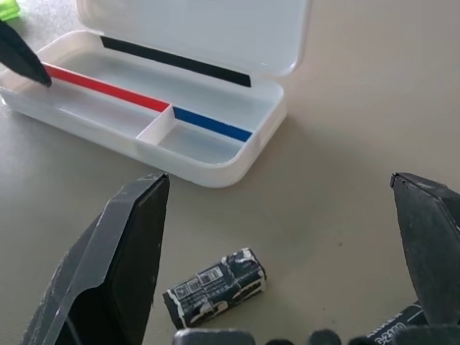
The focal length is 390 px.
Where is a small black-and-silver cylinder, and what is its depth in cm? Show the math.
Pixel: (217, 290)
Edges: (169, 314), (261, 264)
Apparent span = sqrt((261 - 169)**2 + (314 - 264)**2) = 105 px
Actual span ~ 4.3 cm
Depth = focal length * actual span / apparent span = 390 * 4.3 / 105 = 16.0 cm
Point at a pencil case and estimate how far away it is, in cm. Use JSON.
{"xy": [188, 67], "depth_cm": 28.8}
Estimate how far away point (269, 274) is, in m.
0.181
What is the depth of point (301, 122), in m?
0.255
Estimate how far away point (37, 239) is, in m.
0.198
